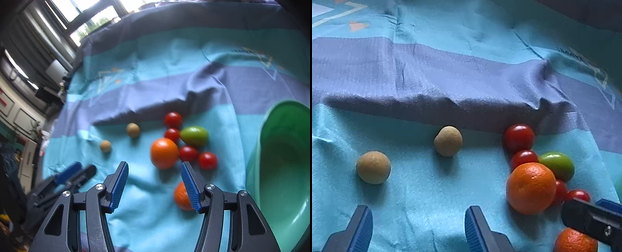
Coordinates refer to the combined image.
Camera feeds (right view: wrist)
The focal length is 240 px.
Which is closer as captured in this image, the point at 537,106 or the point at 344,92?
the point at 344,92

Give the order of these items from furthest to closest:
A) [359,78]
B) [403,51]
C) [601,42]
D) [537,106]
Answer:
[601,42], [403,51], [537,106], [359,78]

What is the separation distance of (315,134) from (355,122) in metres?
0.040

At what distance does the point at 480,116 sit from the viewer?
24.5cm

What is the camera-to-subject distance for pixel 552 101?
283 mm

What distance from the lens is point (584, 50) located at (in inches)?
22.29

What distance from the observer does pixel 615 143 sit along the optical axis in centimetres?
35.2

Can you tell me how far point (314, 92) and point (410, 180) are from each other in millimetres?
122

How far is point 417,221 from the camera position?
6.63 inches

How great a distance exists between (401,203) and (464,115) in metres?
0.104

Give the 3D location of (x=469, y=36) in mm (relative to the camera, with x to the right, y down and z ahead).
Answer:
(9, -150, 389)

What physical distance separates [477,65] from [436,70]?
72mm

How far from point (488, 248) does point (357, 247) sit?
0.166ft

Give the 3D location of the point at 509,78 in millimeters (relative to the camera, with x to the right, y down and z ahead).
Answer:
(60, -66, 329)

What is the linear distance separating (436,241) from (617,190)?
0.226 metres

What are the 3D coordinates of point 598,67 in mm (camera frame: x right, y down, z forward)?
(345, -154, 551)

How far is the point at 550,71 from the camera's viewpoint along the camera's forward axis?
1.277 ft

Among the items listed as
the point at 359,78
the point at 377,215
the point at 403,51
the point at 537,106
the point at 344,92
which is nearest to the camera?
the point at 377,215

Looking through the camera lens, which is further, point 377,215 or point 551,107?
point 551,107

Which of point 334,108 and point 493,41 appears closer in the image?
point 334,108

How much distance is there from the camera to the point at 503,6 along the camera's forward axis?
1.578 feet

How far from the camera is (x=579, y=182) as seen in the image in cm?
24.4

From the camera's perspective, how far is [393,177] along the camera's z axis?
7.47 inches
